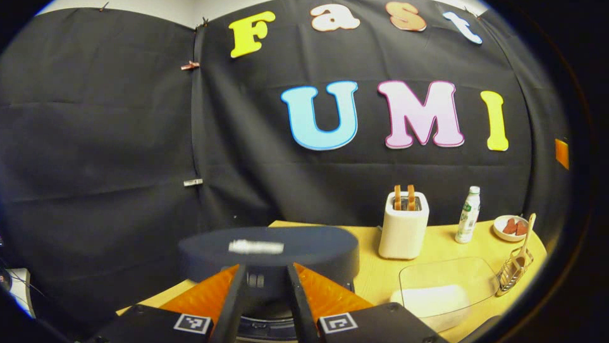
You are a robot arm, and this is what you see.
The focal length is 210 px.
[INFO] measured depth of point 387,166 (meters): 0.770
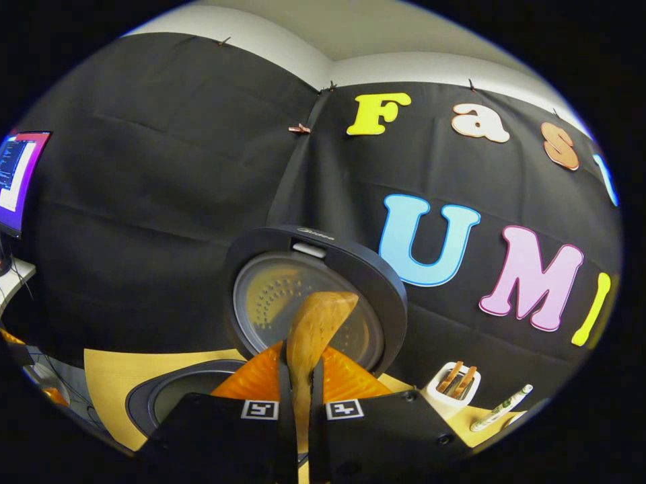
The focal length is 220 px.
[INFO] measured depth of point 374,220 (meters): 0.791
